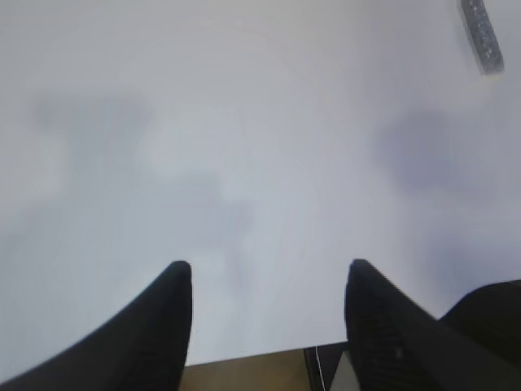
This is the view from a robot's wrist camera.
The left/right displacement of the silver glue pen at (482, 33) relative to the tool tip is 17 centimetres to the right.
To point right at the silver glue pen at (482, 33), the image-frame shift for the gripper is up.
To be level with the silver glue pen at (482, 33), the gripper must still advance 24 centimetres.
